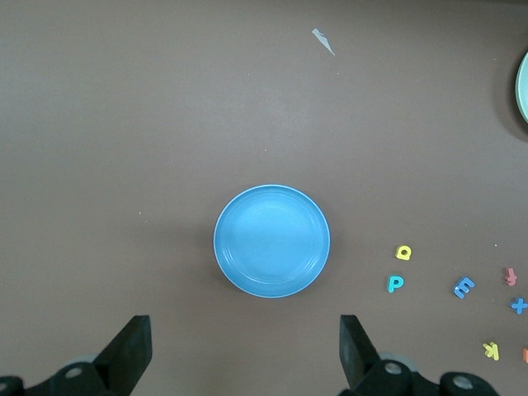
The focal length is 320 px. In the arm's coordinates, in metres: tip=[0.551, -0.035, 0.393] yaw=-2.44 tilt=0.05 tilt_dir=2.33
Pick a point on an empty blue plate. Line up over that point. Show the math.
Empty blue plate: pixel (271, 240)
Where the gripper would land: (260, 205)
Gap right in the picture ≈ 0.019 m
Gap up in the picture ≈ -0.062 m
Picture right, in the arm's axes = (cos(yaw), sin(yaw)) = (cos(-2.44), sin(-2.44)) = (-0.764, -0.645)
Picture up, in the arm's axes = (-sin(yaw), cos(yaw)) = (0.645, -0.764)
Move = gap right * picture right + gap up * picture up = 0.019 * (-0.764, -0.645) + (-0.062) * (0.645, -0.764) = (-0.055, 0.035) m
Goal = tip + move = (0.551, -0.035) + (-0.055, 0.035) = (0.496, 0.000) m
Distance to move = sqrt((-0.055)^2 + 0.035^2) = 0.065 m
Lined up before the move (within 0.02 m)? 0.065 >= 0.02, so no
